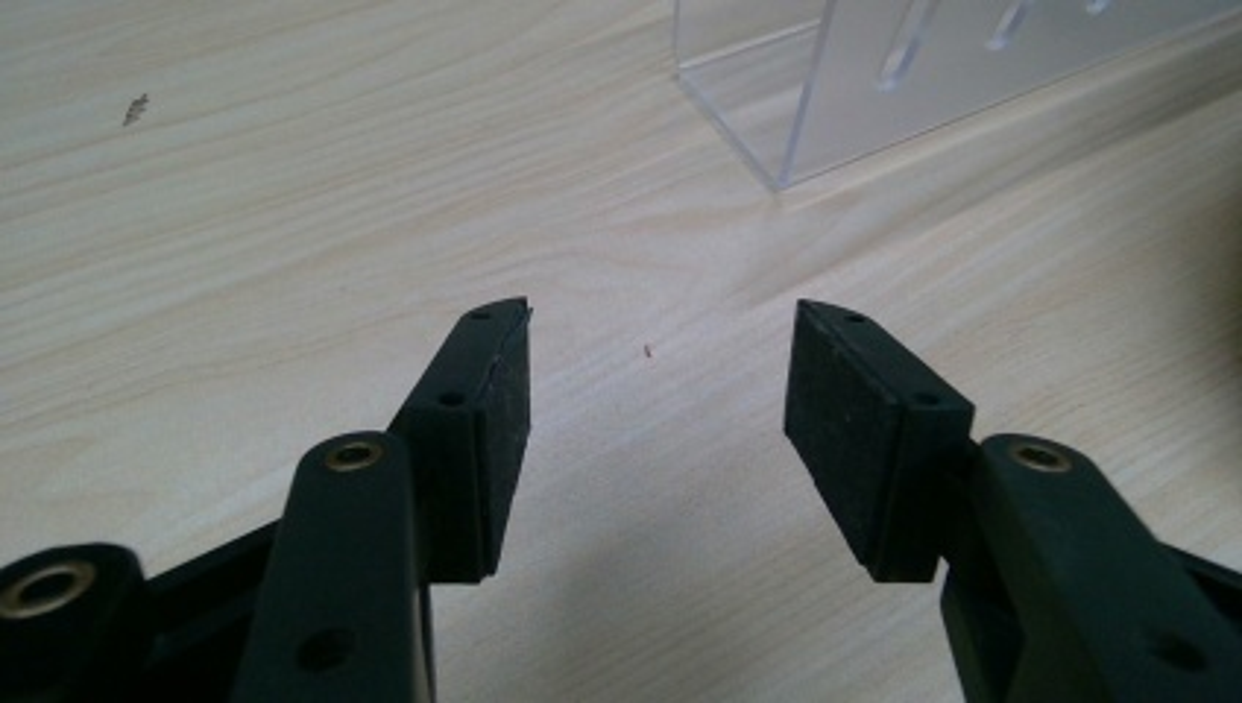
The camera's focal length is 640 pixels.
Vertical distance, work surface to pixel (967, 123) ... 0.0 centimeters
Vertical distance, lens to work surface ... 13.8 centimeters
